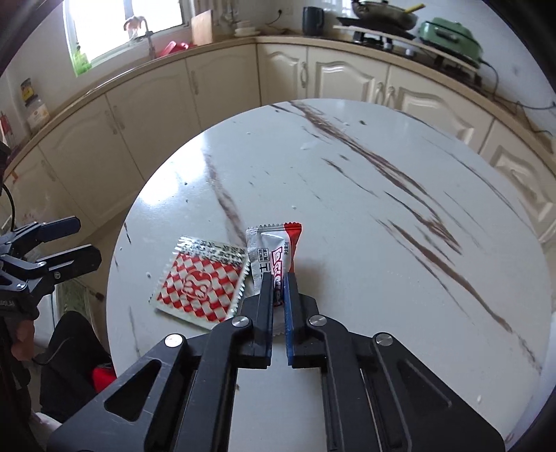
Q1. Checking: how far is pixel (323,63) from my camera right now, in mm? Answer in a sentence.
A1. Pixel (323,63) has a depth from the camera of 718 millimetres.

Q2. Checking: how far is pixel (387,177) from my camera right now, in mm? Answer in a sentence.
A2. Pixel (387,177) has a depth from the camera of 198 millimetres.

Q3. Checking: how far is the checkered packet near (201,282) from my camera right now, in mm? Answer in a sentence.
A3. The checkered packet near (201,282) has a depth from the camera of 135 millimetres.

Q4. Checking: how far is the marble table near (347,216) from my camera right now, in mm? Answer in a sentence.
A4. The marble table near (347,216) has a depth from the camera of 170 millimetres.

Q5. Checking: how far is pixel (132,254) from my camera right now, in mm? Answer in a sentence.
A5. Pixel (132,254) has a depth from the camera of 154 millimetres.

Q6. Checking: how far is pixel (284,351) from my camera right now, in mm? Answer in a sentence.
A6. Pixel (284,351) has a depth from the camera of 110 millimetres.

